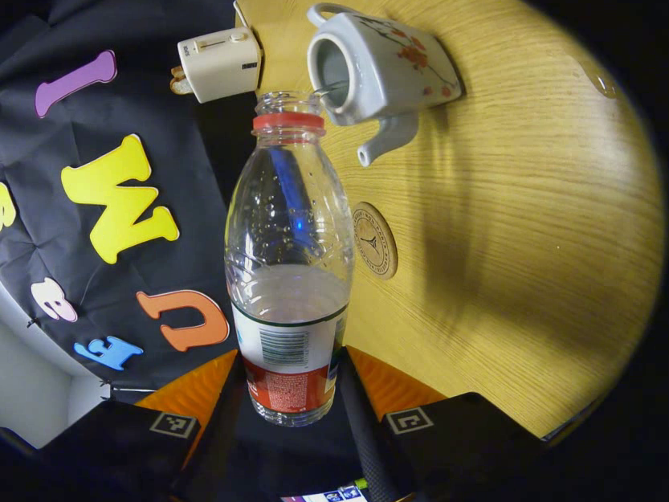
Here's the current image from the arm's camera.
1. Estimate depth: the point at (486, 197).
13.0 centimetres
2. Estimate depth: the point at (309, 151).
9.5 centimetres
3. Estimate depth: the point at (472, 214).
14.5 centimetres
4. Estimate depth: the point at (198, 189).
54.3 centimetres
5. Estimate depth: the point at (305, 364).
10.5 centimetres
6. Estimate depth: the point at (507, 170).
10.6 centimetres
